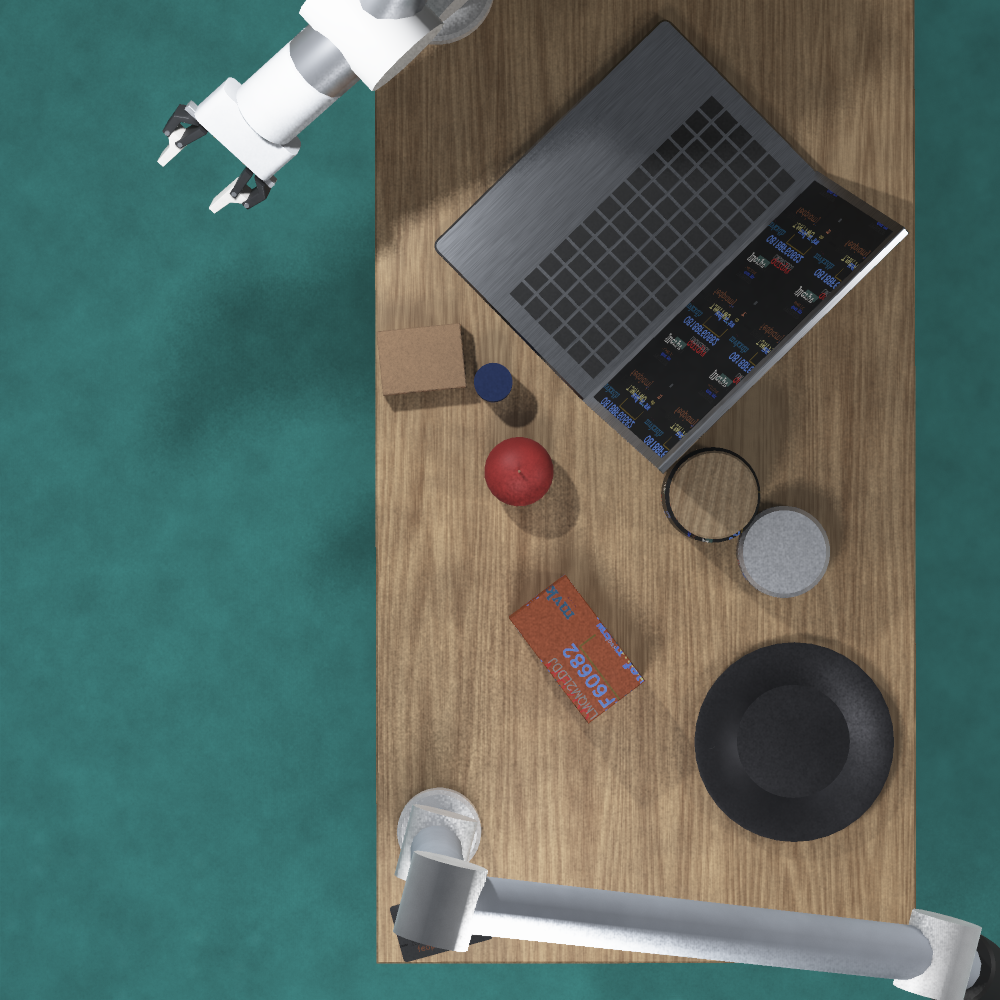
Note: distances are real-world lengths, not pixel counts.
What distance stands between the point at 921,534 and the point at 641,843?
954mm

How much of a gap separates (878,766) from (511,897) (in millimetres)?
666

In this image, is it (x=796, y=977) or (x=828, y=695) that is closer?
(x=828, y=695)

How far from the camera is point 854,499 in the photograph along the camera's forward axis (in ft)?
11.231

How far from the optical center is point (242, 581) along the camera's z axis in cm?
426.3

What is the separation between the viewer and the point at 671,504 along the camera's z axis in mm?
3317

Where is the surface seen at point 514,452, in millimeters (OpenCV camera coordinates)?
(13, -44, 3368)

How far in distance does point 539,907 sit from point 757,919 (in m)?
0.198

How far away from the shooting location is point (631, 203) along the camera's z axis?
3.410 m

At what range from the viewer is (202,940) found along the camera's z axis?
4263 millimetres

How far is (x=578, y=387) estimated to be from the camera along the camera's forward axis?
3.411m

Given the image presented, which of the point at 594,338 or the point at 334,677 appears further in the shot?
the point at 334,677

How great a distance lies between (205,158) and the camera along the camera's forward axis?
4262mm

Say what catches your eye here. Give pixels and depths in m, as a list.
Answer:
- plate (794, 742): 3.419 m
- box (421, 359): 3.394 m

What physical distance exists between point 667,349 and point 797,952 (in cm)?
66.0

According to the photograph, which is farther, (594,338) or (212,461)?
(212,461)

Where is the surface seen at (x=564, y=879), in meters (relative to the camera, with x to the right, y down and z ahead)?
(0.060, 0.354, 3.424)

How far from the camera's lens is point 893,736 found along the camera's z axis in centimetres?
340.9
